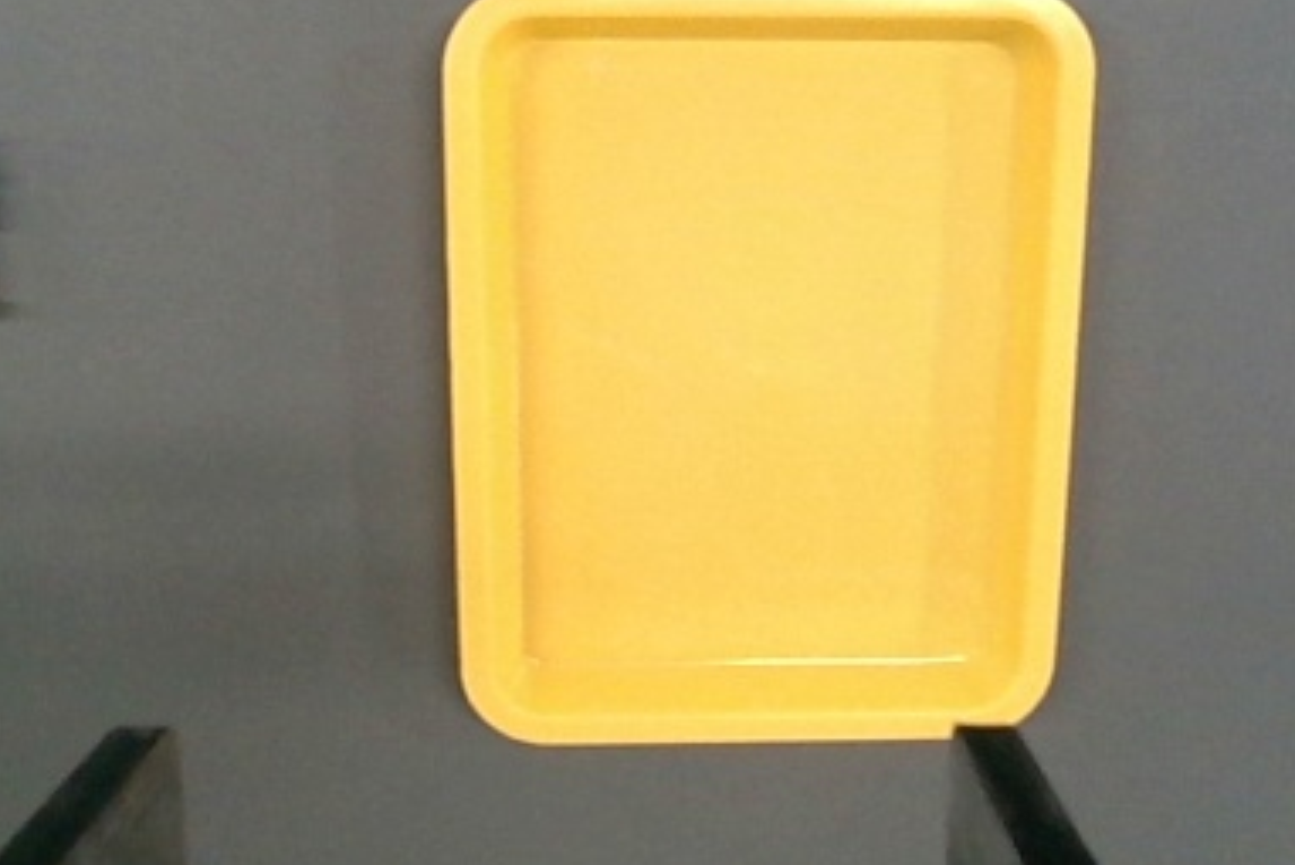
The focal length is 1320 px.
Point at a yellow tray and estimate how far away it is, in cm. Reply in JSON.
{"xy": [764, 218], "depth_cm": 57.5}
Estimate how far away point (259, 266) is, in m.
0.58
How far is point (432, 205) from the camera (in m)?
0.57
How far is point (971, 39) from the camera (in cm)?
56.1
